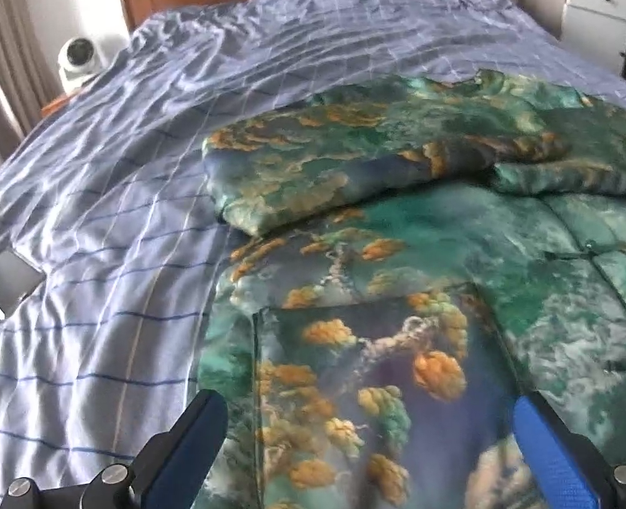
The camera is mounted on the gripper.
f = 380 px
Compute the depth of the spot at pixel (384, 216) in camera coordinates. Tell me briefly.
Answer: The spot at pixel (384, 216) appears at a camera distance of 27.4 centimetres.
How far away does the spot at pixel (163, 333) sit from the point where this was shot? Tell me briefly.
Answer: Looking through the camera, the spot at pixel (163, 333) is about 24.6 centimetres away.
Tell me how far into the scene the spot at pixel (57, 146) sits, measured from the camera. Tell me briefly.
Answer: The camera sees the spot at pixel (57, 146) at a depth of 59.5 centimetres.
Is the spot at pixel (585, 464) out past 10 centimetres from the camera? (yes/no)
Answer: No.
